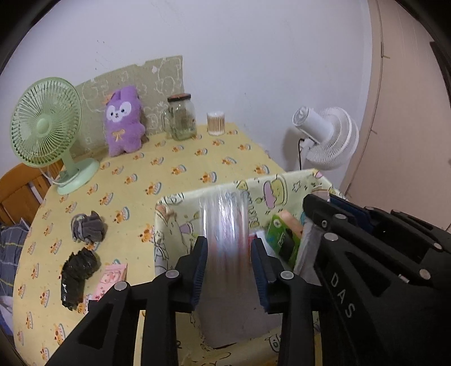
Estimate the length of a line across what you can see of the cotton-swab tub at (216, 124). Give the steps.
True size ≈ 5.6 cm
Edges: (207, 123), (225, 123)
Apparent size = 225 − 207 = 18 px
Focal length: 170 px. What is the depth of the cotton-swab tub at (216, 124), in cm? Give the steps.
Distance from the camera = focal length × true size / apparent size = 170 × 5.6 / 18 = 52.9 cm
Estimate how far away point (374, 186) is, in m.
0.828
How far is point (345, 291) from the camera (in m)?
0.042
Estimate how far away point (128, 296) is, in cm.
5.9
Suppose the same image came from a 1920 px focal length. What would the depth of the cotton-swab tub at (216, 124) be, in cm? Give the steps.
Distance from the camera = focal length × true size / apparent size = 1920 × 5.6 / 18 = 597.3 cm
